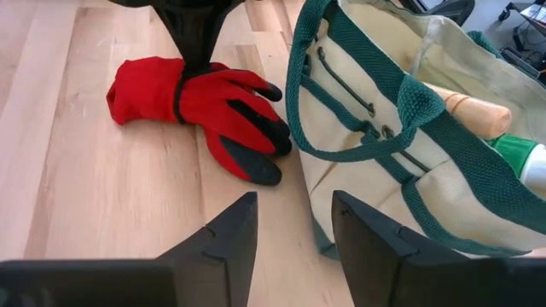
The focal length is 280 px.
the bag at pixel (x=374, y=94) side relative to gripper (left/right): right
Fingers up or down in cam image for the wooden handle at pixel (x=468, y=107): up
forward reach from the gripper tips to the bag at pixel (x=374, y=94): 7.7 centimeters
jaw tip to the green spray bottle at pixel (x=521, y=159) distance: 13.3 centimeters
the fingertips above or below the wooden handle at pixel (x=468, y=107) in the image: below
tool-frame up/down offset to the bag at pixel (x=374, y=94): 3.1 centimeters up
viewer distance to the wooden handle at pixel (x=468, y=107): 13.8 centimeters
